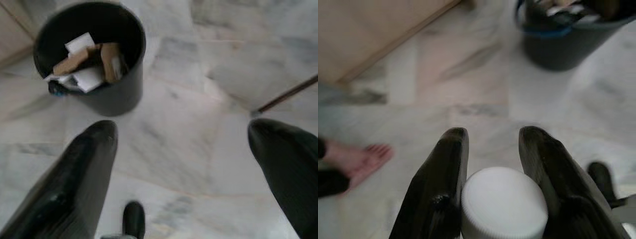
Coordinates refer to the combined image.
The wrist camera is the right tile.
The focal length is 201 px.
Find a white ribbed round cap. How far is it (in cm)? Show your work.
Location: (504, 204)
Edge pixels: (461, 202), (545, 202)
Apparent size = 545 - 461 = 84 px
Real size ≈ 2.6 cm
Depth = focal length * real size / apparent size = 201 * 2.6 / 84 = 6.2 cm
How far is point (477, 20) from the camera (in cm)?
81.4
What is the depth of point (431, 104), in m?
0.74
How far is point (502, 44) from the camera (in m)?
0.79
